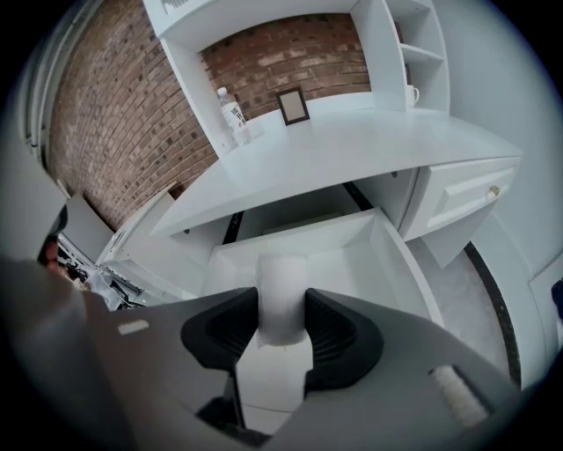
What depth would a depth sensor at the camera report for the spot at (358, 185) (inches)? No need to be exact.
It's roughly 12 in from the lens.

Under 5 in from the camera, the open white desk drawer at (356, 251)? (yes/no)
No.

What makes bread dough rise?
Gas produced by yeast

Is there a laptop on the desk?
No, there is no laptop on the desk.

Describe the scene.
A gripper holds a blurry white object in front of a white desk with an open drawer. A clear bottle and a small dark-framed item stand on the desktop, and a white mug sits on a shelf at the right. Behind the desk is a brick wall.

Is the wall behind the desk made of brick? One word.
Yes

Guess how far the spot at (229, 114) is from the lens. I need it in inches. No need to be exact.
14 in.

